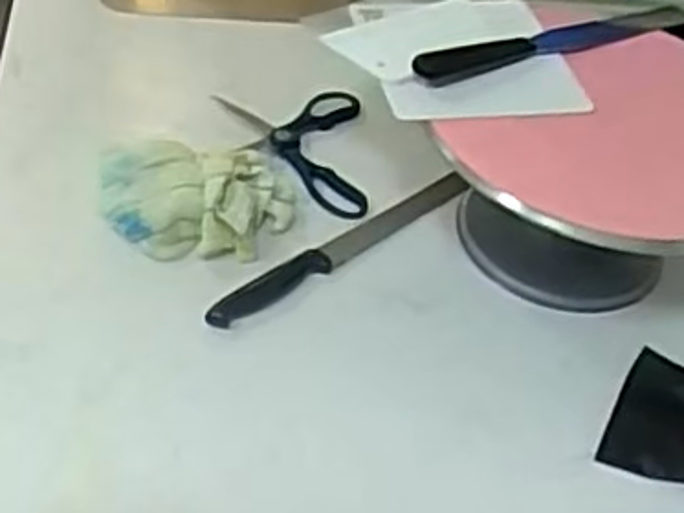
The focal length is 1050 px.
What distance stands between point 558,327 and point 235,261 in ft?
0.877

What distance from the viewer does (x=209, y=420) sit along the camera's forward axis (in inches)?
29.57

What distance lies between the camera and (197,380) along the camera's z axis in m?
0.773

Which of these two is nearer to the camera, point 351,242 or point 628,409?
point 628,409

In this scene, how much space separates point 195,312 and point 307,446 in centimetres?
13.8

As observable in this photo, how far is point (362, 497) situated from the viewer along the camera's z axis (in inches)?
28.65

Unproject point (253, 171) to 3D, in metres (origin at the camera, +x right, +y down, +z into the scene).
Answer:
(-0.078, -0.073, 0.905)

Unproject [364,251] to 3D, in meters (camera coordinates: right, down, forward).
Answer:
(0.016, -0.003, 0.890)

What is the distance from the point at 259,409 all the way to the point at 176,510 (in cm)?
10.6

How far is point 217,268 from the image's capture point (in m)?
0.845

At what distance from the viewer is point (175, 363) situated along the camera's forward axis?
2.550ft

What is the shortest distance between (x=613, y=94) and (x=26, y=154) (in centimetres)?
48.9

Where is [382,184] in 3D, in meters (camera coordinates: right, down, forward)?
(0.034, -0.064, 0.957)

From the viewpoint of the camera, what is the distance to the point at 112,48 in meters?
1.076

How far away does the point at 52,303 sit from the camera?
2.628ft

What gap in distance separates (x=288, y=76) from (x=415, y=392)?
0.376 meters

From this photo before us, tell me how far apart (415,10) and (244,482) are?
428 mm

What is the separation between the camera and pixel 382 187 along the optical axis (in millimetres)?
954

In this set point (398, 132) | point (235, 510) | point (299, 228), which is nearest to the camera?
point (235, 510)

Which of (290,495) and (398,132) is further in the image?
(398,132)

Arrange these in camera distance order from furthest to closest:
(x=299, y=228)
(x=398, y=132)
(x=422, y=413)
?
1. (x=398, y=132)
2. (x=299, y=228)
3. (x=422, y=413)

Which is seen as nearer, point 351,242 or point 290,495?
point 290,495

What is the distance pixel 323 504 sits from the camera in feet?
2.352
